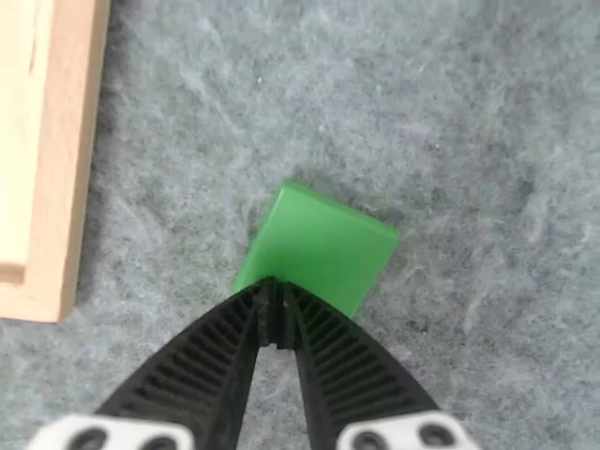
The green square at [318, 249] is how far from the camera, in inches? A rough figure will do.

5 inches

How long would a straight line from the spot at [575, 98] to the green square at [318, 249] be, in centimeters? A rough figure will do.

9 centimeters

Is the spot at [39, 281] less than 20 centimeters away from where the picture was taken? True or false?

True

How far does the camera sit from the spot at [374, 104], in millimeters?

121 millimeters

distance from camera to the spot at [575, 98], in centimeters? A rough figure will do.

13 centimeters

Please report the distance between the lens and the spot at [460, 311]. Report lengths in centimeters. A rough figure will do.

13 centimeters

